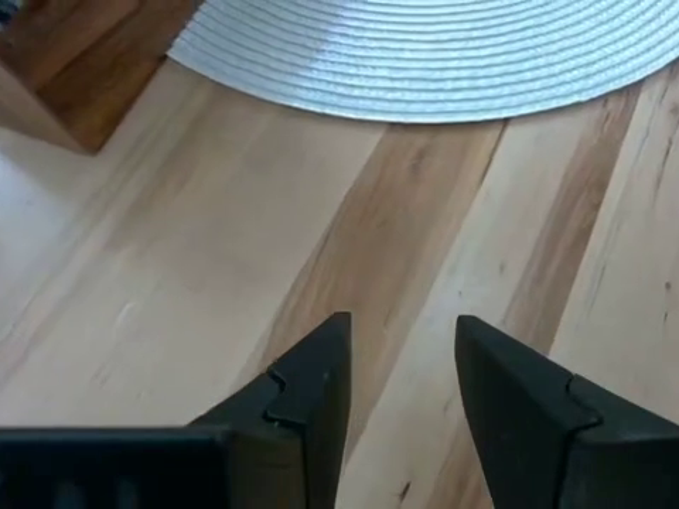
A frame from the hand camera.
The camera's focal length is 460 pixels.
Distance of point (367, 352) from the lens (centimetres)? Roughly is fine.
15 centimetres
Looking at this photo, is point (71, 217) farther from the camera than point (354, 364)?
yep
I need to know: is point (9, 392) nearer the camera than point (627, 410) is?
nope
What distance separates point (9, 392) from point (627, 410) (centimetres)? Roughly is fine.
18 centimetres
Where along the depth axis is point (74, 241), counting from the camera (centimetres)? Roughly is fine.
18 centimetres
